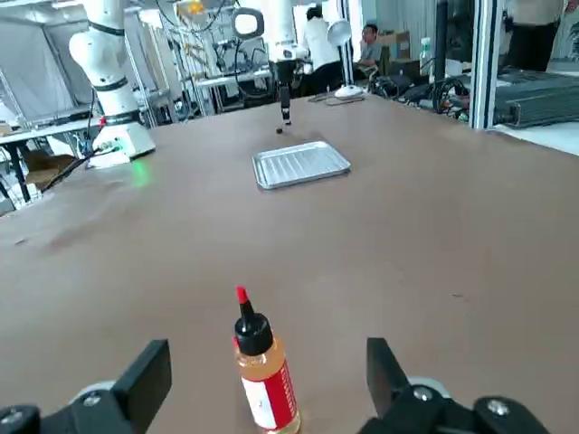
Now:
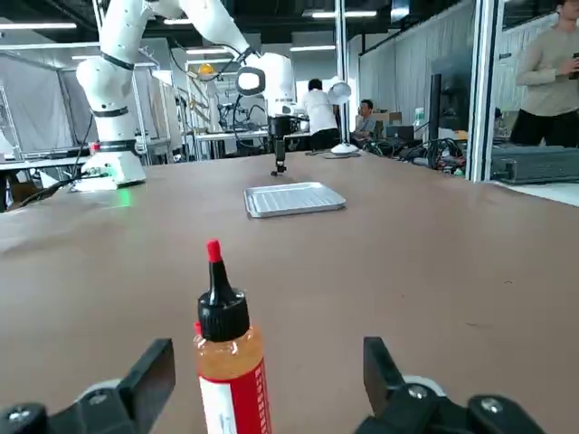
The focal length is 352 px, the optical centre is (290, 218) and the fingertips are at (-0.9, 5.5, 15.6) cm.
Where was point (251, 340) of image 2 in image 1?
[276, 351]
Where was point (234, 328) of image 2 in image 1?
[262, 346]
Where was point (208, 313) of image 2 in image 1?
[243, 338]
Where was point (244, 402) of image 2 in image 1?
[275, 392]
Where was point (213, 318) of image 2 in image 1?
[246, 342]
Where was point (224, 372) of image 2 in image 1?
[259, 375]
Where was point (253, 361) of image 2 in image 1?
[279, 364]
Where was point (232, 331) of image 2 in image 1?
[262, 348]
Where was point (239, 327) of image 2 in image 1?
[266, 345]
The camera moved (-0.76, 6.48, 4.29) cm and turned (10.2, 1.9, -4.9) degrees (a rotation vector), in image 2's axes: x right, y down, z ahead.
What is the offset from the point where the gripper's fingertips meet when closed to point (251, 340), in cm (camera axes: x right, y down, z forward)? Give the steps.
Same point in image 1: (276, 351)
Lens distortion: small
Corrected for the turn = (276, 351) rotated by (-10.2, -1.9, 4.9) degrees = (247, 427)
Disparity in y = 427 - 340 = 87 px
Pixels from centre = 427 - 218 = 209 px
Depth = (focal length × move down - pixels from centre × move ahead) / disparity = (352 × 6.48 - 209 × 4.29) / 87 = (2280.96 - 896.61) / 87 = 1384.35 / 87 = 15.9 cm
Right of the camera = (x - centre x) × depth / focal length = (251 - 290) × 15.9 / 352 = -1.8 cm
Down from the camera = (y - centre y) × depth / focal length = (340 - 218) × 15.9 / 352 = 5.5 cm
From the fingertips = (right, down, depth) - fingertips = (-1.8, 5.5, 15.9) - (-0.9, 5.5, 15.6) = (-0.9, 0.0, 0.3) cm
Would the fingertips close on that exact spot? yes
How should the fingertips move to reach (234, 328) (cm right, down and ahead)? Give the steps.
Same point in image 1: (262, 346)
Lens distortion: small
Corrected for the turn = (262, 346) rotated by (-10.2, -1.9, 4.9) degrees = (233, 420)
Disparity in y = 420 - 328 = 92 px
Pixels from centre = 420 - 218 = 202 px
Depth = (focal length × move down - pixels from centre × move ahead) / disparity = (352 × 6.48 - 202 × 4.29) / 92 = (2280.96 - 866.58) / 92 = 1414.38 / 92 = 15.4 cm
Right of the camera = (x - centre x) × depth / focal length = (234 - 290) × 15.4 / 352 = -2.4 cm
Down from the camera = (y - centre y) × depth / focal length = (328 - 218) × 15.4 / 352 = 4.8 cm
From the fingertips = (right, down, depth) - fingertips = (-2.4, 4.8, 15.4) - (-0.9, 5.5, 15.6) = (-1.5, -0.7, -0.2) cm
Would the fingertips close on that exact spot? yes
